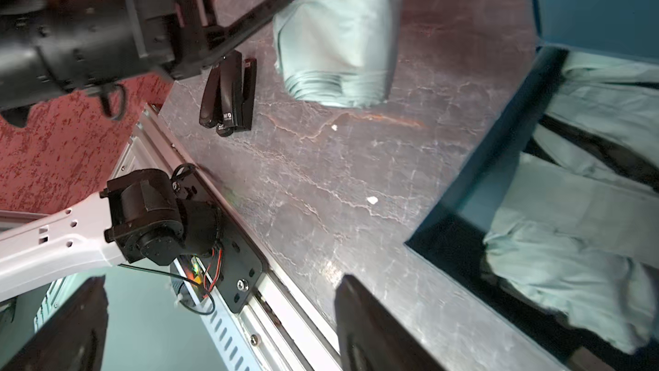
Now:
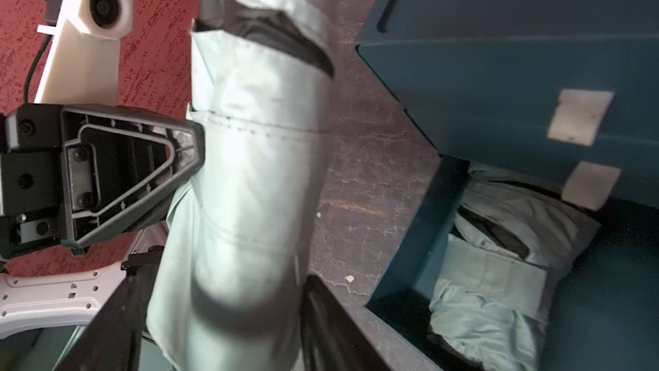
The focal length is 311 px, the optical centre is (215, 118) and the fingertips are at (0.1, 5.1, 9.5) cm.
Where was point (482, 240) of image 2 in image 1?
[590, 165]
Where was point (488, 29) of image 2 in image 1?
out of view
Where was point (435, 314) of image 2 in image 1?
[496, 252]
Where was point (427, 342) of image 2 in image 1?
[480, 281]
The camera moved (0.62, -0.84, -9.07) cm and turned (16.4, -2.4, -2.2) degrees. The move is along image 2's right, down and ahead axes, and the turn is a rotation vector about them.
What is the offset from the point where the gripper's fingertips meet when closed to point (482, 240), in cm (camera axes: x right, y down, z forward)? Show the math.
Same point in image 1: (590, 165)
Lens distortion: small
Without the rotation = (590, 165) rotated by (-16.4, 2.4, 2.2) degrees = (661, 287)
Disparity in x = 661 - 482 = 179 px
Pixels from centre = 661 - 215 = 446 px
Depth = (focal length × move right - pixels from centre × move ahead) / disparity = (311 × 0.62 - 446 × (-9.07)) / 179 = (192.82 - (-4045.22)) / 179 = 4238.04 / 179 = 23.7 cm
Right of the camera ≈ 20.5 cm
Down from the camera ≈ 8.7 cm
From the fingertips = (right, down, depth) - fingertips = (20.5, 8.7, 23.7) - (0.1, 5.1, 9.5) = (20.4, 3.6, 14.2) cm
Would the fingertips close on that exact spot? no
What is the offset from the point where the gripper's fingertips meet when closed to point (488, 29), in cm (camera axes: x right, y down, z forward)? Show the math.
Same point in image 1: out of view, so can't triangulate
Estimated depth ≈ 13.8 cm
Right of the camera ≈ 12.2 cm
Down from the camera ≈ -3.7 cm
From the fingertips = (right, down, depth) - fingertips = (12.2, -3.7, 13.8) - (0.1, 5.1, 9.5) = (12.1, -8.8, 4.3) cm
Would the fingertips close on that exact spot? no
